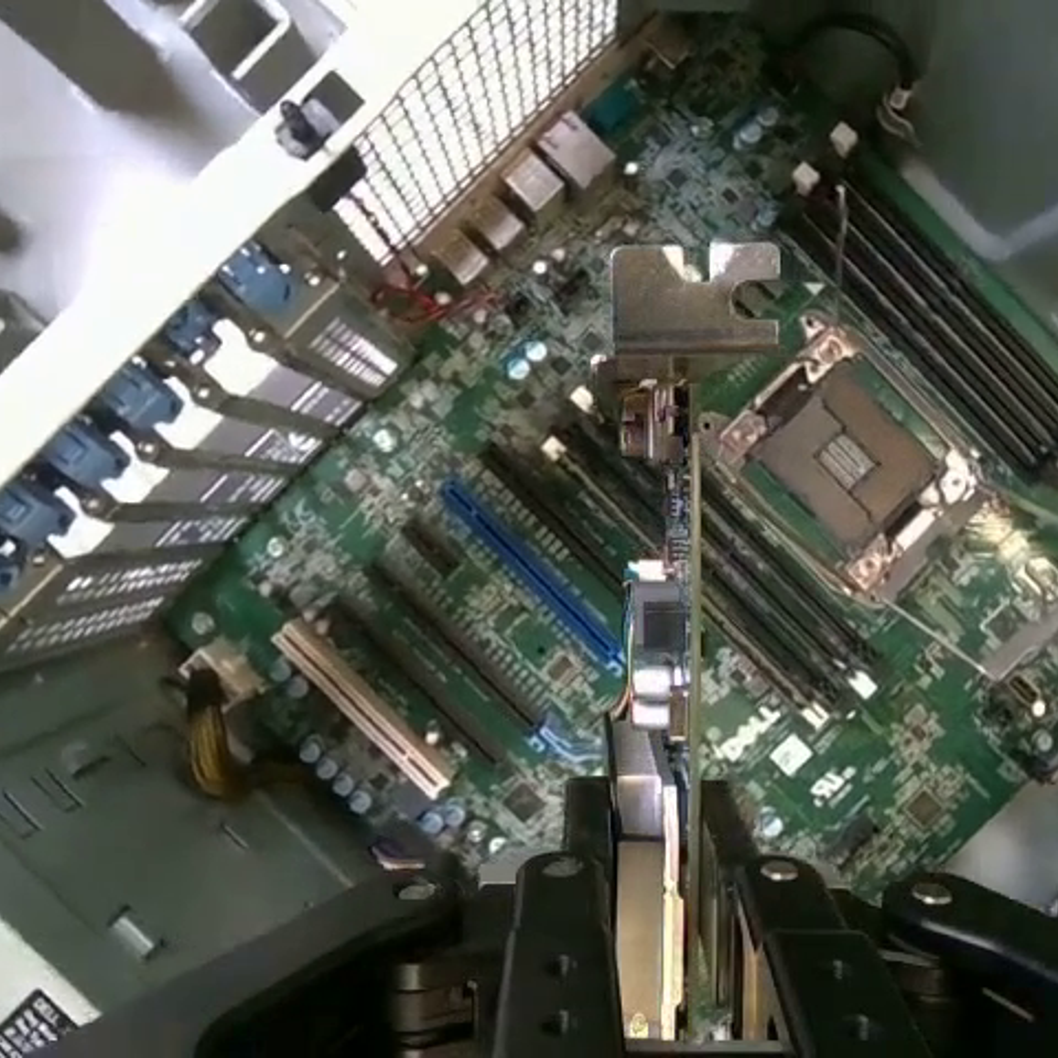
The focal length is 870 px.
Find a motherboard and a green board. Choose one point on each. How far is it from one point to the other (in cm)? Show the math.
Motherboard: at (955, 556), depth ≈ 33.4 cm
Green board: at (887, 787), depth ≈ 33.7 cm
Offset across the image ≈ 9.4 cm
Depth offset = 33.7 - 33.4 = 0.3 cm
Distance = √(offset across the image² + depth offset²) = √(9.4² + 0.3²) = 9.4 cm
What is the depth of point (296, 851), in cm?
30.0
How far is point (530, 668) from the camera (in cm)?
33.5
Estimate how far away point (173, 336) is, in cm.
21.6
